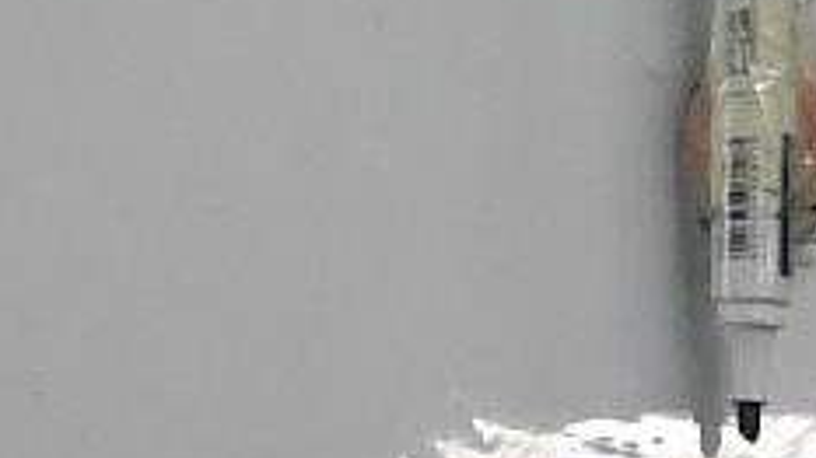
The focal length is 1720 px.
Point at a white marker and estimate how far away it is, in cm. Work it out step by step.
Pixel: (758, 40)
Edges: (707, 93), (801, 91)
Apparent size = √((801 − 707)² + (93 − 91)²) = 94 px
Physical size ≈ 1.8 cm
Distance from the camera = focal length × physical size / apparent size = 1720 × 1.8 / 94 = 32.9 cm
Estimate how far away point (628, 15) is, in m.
0.358
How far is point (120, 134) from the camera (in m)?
0.350
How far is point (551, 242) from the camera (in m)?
0.346
